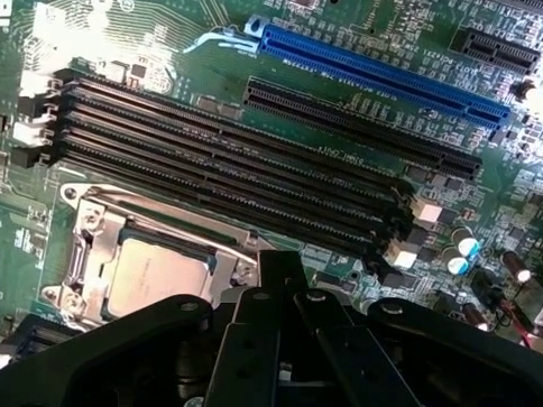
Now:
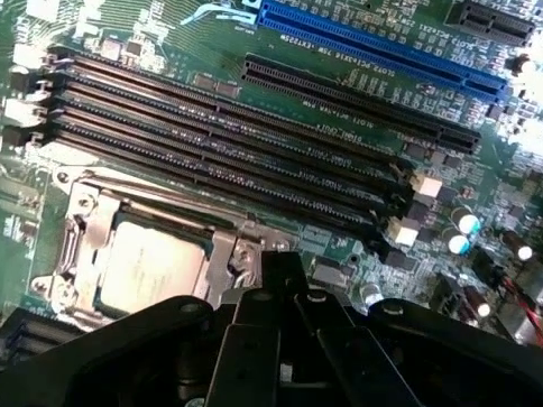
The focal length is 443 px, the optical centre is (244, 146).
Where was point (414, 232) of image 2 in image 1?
[413, 255]
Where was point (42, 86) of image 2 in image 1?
[48, 110]
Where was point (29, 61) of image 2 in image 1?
[35, 86]
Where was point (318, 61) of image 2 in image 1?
[320, 84]
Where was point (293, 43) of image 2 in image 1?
[295, 66]
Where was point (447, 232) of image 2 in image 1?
[447, 252]
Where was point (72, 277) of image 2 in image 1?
[80, 287]
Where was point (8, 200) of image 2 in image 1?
[18, 213]
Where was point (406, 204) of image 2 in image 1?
[406, 228]
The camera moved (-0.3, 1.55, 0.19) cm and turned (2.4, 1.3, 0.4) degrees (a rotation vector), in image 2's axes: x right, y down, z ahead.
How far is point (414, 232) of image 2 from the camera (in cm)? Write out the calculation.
Match in image 1: (413, 255)
Lens distortion: small
Corrected for the turn = (413, 255) rotated by (-2.4, -1.3, -0.4) degrees = (404, 273)
Parallax in y = 273 - 232 = 41 px
Pixels from centre = 273 - 146 = 127 px
Depth = (focal length · move down - pixels from centre · move ahead) / parallax = (443 · 1.55 - 127 · 0.19) / 41 = (686.65 - 24.13) / 41 = 662.52 / 41 = 16.2 cm
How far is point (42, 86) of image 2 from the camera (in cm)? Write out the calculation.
Match in image 1: (48, 110)
Lens distortion: small
Corrected for the turn = (48, 110) rotated by (-2.4, -1.3, -0.4) degrees = (36, 130)
Parallax in y = 130 - 86 = 44 px
Pixels from centre = 130 - 146 = -16 px
Depth = (focal length · move down - pixels from centre · move ahead) / parallax = (443 · 1.55 - (-16) · 0.19) / 44 = (686.65 - (-3.04)) / 44 = 689.69 / 44 = 15.7 cm
